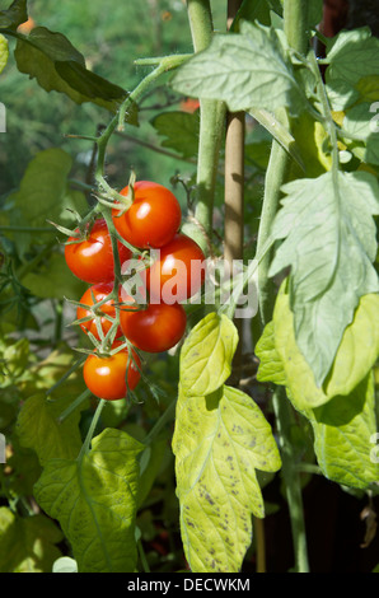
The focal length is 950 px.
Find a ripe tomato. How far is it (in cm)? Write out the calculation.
Location: (149, 216)
Opposite edges: (130, 243), (167, 188)
Apparent size = sqrt((167 - 130)**2 + (243 - 188)**2) = 66 px
True size ~ 3.0 cm
Depth = focal length * true size / apparent size = 950 * 3.0 / 66 = 43.2 cm
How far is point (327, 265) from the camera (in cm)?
37.0
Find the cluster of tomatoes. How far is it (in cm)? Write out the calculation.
Location: (151, 285)
Opposite edges: (108, 400), (157, 183)
Apparent size = sqrt((157 - 108)**2 + (400 - 183)**2) = 222 px
True size ~ 10.4 cm
Depth = focal length * true size / apparent size = 950 * 10.4 / 222 = 44.5 cm
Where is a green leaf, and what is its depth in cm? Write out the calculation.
Location: (220, 475)
Opposite edges: (215, 571), (224, 387)
Apparent size = sqrt((224 - 215)**2 + (571 - 387)**2) = 184 px
True size ~ 8.6 cm
Depth = focal length * true size / apparent size = 950 * 8.6 / 184 = 44.4 cm
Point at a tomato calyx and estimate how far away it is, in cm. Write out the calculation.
Location: (126, 197)
Opposite edges: (120, 236), (135, 174)
Apparent size = sqrt((135 - 120)**2 + (236 - 174)**2) = 64 px
True size ~ 2.8 cm
Depth = focal length * true size / apparent size = 950 * 2.8 / 64 = 41.6 cm
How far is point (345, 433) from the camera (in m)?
0.41
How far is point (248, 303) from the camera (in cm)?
49.8
